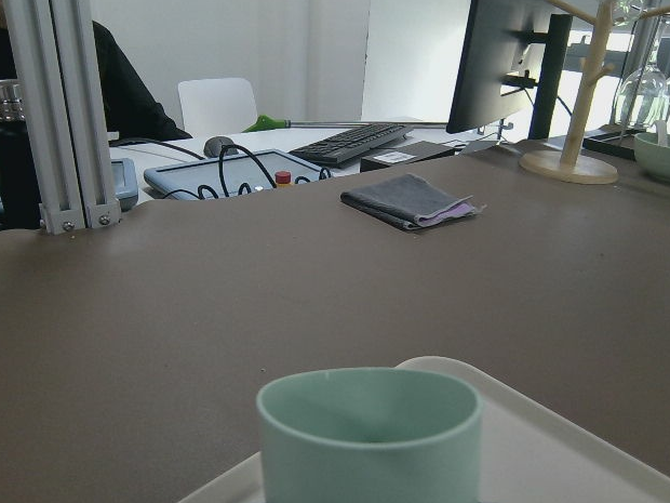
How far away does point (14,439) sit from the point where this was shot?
I'd estimate 26.1 cm.
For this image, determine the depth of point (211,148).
That's 114.5 cm.
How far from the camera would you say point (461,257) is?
49.6 cm from the camera.
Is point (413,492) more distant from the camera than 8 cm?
yes
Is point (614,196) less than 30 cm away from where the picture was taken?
no
